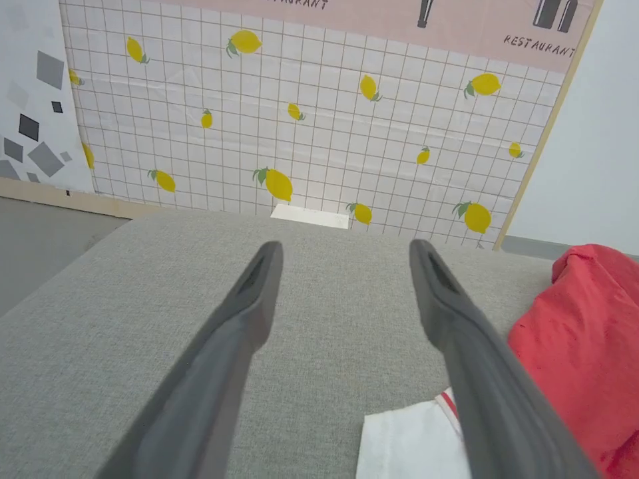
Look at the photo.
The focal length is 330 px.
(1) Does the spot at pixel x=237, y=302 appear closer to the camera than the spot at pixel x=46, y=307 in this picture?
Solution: Yes.
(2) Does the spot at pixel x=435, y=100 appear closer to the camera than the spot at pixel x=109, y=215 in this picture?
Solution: Yes.
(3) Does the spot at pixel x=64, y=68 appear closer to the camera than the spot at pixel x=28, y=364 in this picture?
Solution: No.
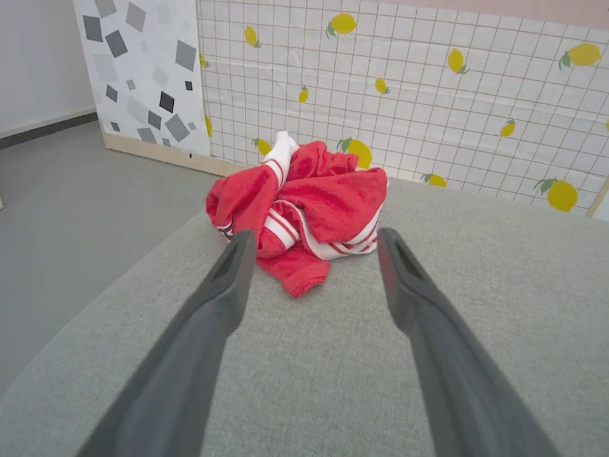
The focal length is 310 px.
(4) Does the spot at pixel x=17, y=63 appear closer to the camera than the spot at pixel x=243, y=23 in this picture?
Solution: No.
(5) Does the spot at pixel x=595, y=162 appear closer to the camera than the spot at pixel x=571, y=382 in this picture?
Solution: No.
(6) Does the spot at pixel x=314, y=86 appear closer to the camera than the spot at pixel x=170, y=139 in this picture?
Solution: Yes.
